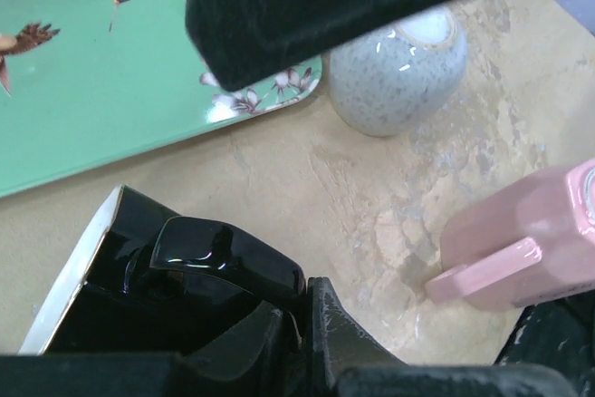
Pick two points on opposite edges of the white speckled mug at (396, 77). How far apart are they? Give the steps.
Physical span ≈ 10.1 cm
Edge pixels: (333, 105), (467, 46)
Apparent span = √((467 - 333)² + (105 - 46)²) = 146 px
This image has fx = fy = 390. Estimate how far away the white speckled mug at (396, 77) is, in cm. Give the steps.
Distance from the camera = focal length · physical span / apparent span = 390 · 10.1 / 146 = 27.0 cm
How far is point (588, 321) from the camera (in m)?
0.302
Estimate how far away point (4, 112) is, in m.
0.238
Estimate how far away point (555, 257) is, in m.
0.211
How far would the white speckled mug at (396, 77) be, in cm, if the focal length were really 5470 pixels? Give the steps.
Distance from the camera = focal length · physical span / apparent span = 5470 · 10.1 / 146 = 378.4 cm
